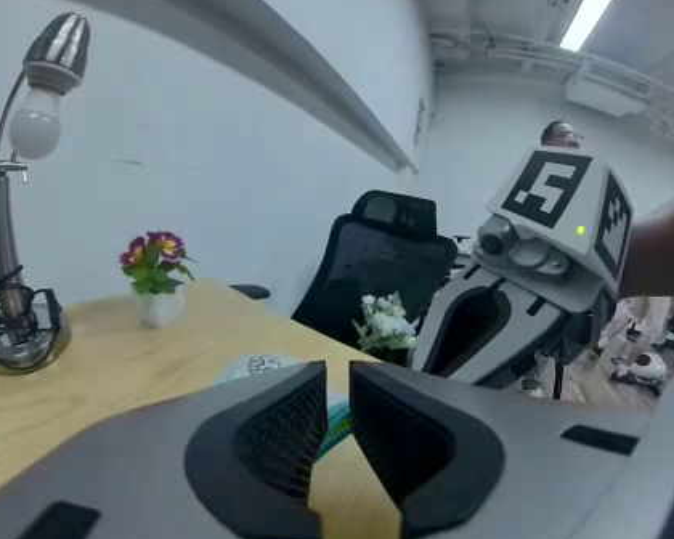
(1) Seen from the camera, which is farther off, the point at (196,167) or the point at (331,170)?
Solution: point at (331,170)
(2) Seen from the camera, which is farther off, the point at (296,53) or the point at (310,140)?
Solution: point at (310,140)
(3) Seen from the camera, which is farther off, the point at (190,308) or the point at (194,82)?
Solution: point at (194,82)
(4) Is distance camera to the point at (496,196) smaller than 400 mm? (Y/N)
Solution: Y.
